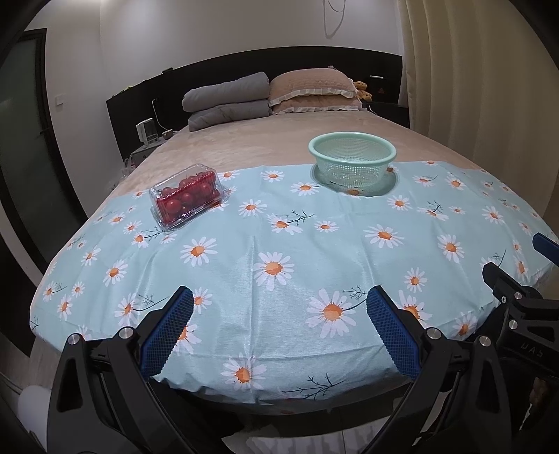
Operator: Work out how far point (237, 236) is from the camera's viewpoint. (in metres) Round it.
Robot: 0.36
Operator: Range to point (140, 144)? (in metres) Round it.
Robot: 1.79
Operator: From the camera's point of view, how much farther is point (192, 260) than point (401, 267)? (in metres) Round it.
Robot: 0.05
